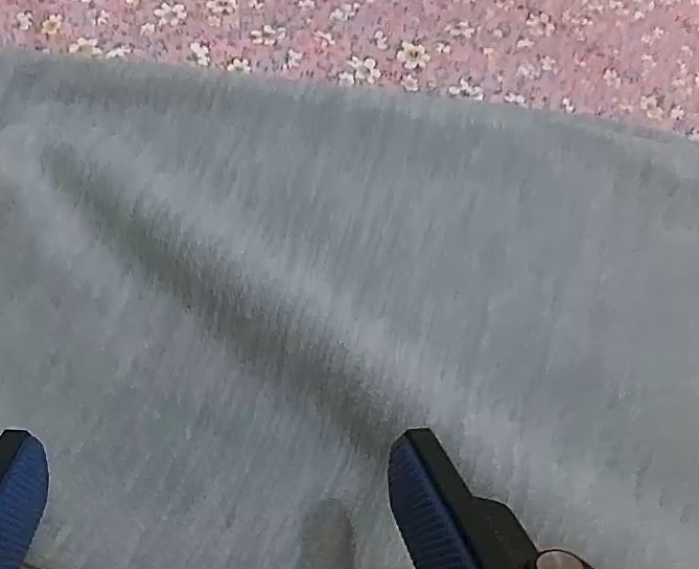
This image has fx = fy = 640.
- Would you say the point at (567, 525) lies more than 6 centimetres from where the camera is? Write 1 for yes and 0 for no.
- 1
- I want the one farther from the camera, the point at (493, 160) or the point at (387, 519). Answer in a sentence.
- For the point at (493, 160) versus the point at (387, 519), the deeper object is the point at (493, 160).
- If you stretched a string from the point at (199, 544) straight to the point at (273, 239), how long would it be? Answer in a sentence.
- The direct distance between the point at (199, 544) and the point at (273, 239) works out to 7.4 centimetres.
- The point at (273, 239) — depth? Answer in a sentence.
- The z-distance from the camera to the point at (273, 239) is 15.7 centimetres.
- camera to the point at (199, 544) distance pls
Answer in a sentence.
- The distance from the camera to the point at (199, 544) comes out to 12.6 centimetres.
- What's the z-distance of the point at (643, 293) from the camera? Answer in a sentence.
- The range from the camera to the point at (643, 293) is 17.8 centimetres.
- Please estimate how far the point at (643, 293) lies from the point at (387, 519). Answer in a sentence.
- The actual distance between the point at (643, 293) and the point at (387, 519) is close to 10.2 centimetres.
